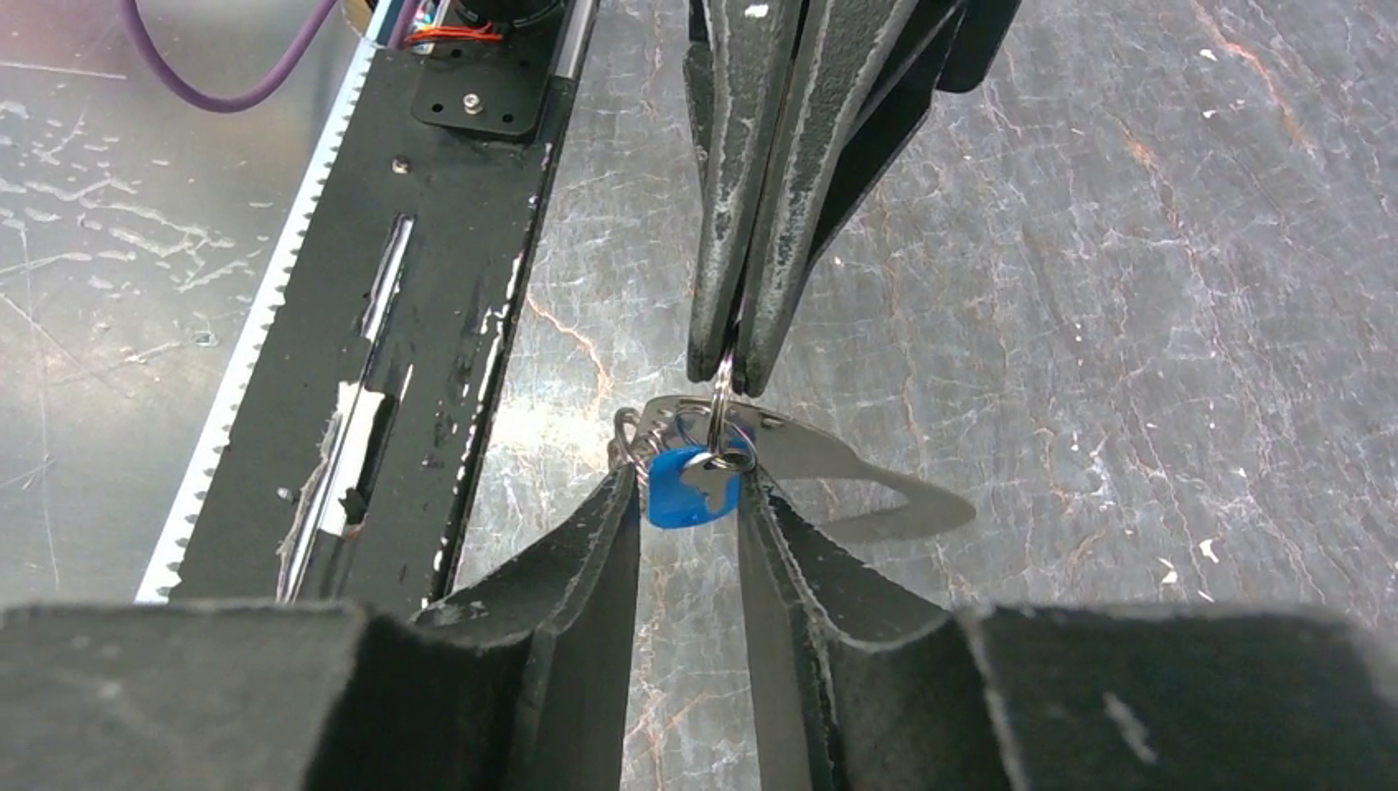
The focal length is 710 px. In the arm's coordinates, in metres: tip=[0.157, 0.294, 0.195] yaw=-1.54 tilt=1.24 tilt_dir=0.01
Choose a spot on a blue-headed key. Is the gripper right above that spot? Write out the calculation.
Blue-headed key: at (684, 490)
Where the gripper would land: (688, 477)
Gap right in the image: about -0.001 m
Gap up in the image: about -0.005 m
Image right, in the arm's axes = (cos(yaw), sin(yaw)) = (cos(-1.54), sin(-1.54)) = (0.031, -1.000)
Image up, in the arm's axes = (-sin(yaw), cos(yaw)) = (1.000, 0.031)
Move = gap right * image right + gap up * image up = -0.001 * (0.031, -1.000) + (-0.005) * (1.000, 0.031) = (-0.005, 0.001) m
Goal = tip + move = (0.157, 0.294) + (-0.005, 0.001) = (0.152, 0.295) m
Distance to move = sqrt((-0.005)^2 + 0.001^2) = 0.005 m
Lined up (within 0.02 m)? 0.005 < 0.02, so yes
